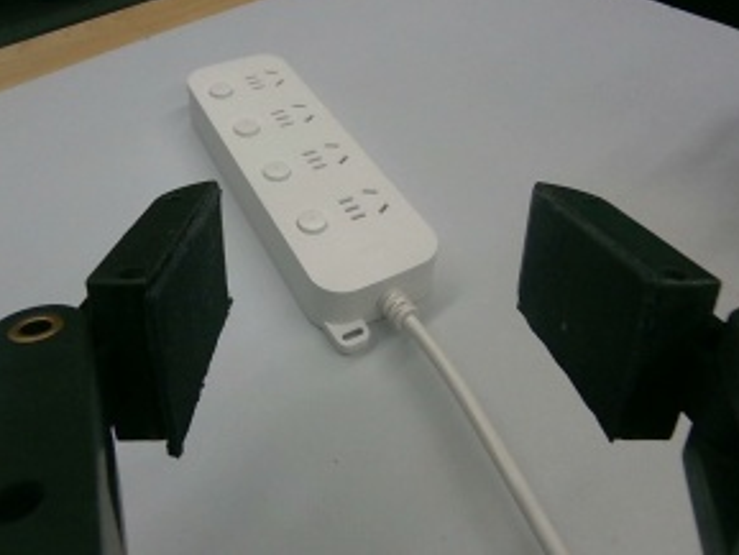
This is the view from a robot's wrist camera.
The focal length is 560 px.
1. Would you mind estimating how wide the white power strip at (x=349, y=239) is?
0.075 m.
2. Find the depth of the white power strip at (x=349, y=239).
0.267 m.
